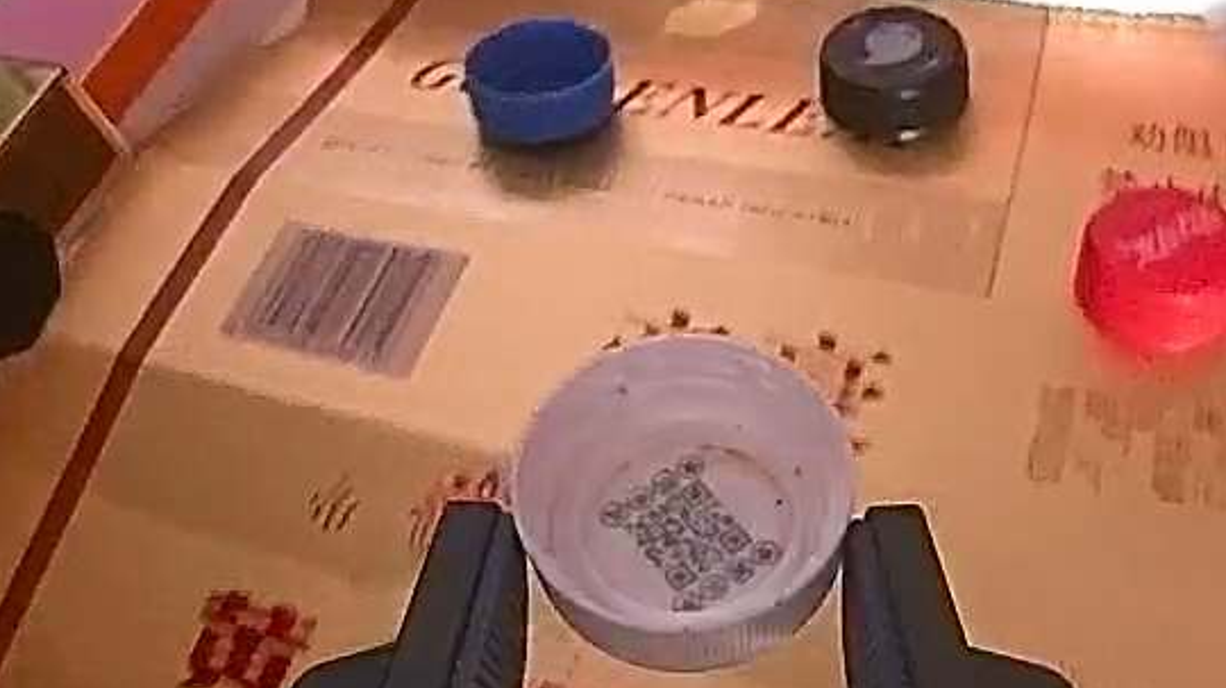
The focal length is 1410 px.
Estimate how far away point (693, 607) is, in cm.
11.7
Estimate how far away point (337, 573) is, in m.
0.22
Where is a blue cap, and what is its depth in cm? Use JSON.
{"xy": [536, 76], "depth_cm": 28.6}
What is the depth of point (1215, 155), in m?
0.26
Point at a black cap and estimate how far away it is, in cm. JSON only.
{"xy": [891, 66], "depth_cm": 27.0}
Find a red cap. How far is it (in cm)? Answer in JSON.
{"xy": [1168, 259], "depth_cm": 22.2}
